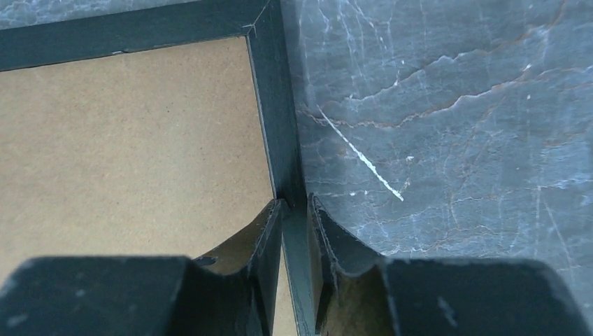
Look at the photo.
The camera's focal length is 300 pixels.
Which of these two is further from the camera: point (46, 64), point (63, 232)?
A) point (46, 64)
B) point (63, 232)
B
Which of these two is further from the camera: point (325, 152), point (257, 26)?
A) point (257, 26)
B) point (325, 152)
B
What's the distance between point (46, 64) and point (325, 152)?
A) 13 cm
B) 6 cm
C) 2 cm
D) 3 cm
A
